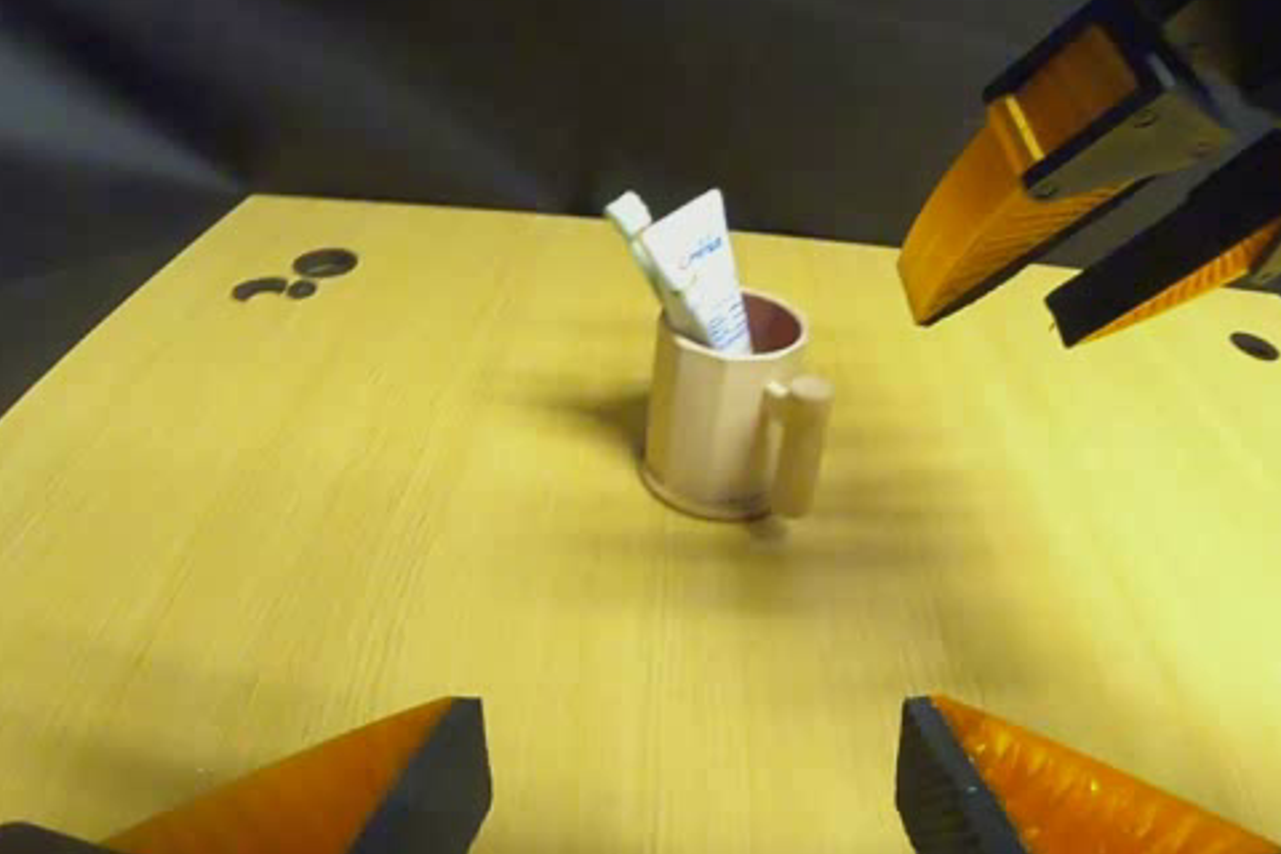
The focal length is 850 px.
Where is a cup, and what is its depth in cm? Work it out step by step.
Pixel: (737, 404)
Opposite edges: (649, 394), (826, 416)
Size in pixels = √((826 − 649)² + (416 − 394)²) = 178 px
Actual size ≈ 8.6 cm
Depth = focal length × actual size ÷ size in pixels = 850 × 8.6 ÷ 178 = 41.1 cm
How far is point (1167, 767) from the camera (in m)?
0.289
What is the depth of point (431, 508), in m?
0.397
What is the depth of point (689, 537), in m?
0.407
